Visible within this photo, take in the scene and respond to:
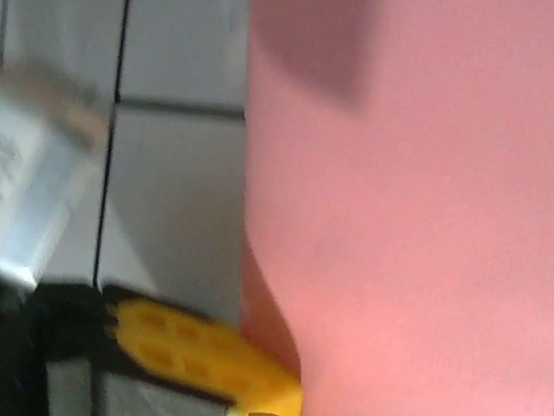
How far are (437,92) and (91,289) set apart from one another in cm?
11.3

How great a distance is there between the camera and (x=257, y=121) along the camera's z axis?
0.178 metres

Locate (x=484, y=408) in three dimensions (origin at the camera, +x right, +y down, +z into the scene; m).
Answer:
(0.054, 0.052, 0.136)

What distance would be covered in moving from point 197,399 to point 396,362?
5.9 cm

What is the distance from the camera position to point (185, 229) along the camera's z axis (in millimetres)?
196

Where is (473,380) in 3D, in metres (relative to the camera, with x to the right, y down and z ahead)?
(0.051, 0.045, 0.138)

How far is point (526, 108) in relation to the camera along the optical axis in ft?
0.437

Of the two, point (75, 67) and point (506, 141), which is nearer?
point (506, 141)

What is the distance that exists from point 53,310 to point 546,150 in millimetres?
132

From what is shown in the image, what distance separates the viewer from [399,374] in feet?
0.487

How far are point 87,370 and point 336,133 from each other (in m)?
0.097

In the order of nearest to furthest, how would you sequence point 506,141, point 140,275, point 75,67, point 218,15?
1. point 506,141
2. point 218,15
3. point 140,275
4. point 75,67

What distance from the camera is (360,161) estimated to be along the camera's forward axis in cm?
15.7

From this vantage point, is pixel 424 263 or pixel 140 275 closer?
pixel 424 263

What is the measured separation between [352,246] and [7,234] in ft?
0.310

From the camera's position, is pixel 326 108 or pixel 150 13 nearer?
pixel 326 108

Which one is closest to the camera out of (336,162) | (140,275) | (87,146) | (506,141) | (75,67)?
(87,146)

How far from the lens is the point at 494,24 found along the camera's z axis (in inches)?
5.43

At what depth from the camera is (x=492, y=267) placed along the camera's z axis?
0.447 feet

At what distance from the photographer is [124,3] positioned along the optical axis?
21.7 centimetres

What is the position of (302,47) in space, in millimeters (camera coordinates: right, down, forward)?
(8, -50, 169)

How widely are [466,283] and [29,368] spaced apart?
113 mm

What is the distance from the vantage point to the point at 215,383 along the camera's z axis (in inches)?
5.42
